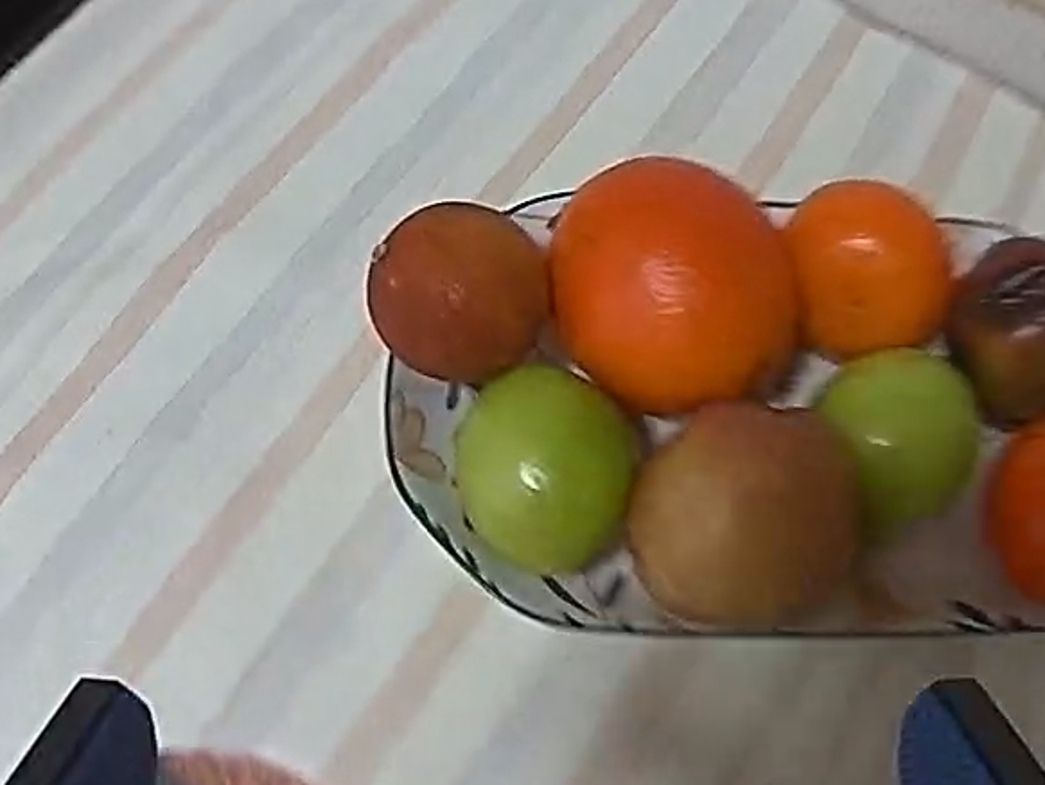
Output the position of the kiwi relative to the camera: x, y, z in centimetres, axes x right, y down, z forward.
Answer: (5.9, 3.3, 28.9)
